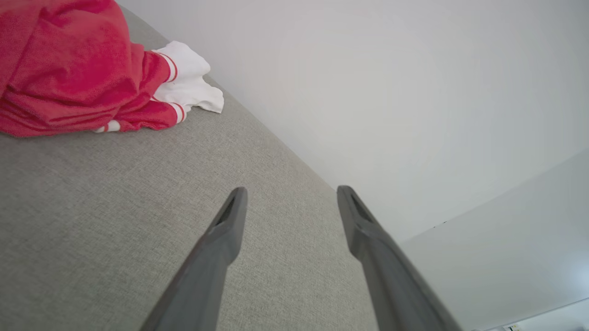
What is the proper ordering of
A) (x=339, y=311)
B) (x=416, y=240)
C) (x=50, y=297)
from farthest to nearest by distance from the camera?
(x=416, y=240) → (x=339, y=311) → (x=50, y=297)

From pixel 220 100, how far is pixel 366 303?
344 millimetres

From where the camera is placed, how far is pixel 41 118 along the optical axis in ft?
0.424

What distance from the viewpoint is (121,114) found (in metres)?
0.192

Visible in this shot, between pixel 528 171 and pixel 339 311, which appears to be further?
pixel 528 171

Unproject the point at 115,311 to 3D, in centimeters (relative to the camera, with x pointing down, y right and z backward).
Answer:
(9.4, -11.0, -13.5)

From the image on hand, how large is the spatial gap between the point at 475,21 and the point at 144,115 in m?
0.631

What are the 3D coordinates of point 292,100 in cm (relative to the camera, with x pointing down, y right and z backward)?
(-14.7, -0.1, -56.0)

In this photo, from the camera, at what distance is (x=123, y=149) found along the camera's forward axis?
194 mm

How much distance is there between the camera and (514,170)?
636 millimetres

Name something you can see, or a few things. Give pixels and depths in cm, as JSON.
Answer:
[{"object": "garment", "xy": [69, 69], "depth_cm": 12.8}]

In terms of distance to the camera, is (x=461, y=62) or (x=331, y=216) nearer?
(x=331, y=216)

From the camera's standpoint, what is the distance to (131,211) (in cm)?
17.1

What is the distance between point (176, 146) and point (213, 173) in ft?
0.155

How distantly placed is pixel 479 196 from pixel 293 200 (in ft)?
2.261

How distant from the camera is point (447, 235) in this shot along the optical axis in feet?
2.604

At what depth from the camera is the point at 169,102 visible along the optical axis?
24.2 cm

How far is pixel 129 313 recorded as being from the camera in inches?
5.45
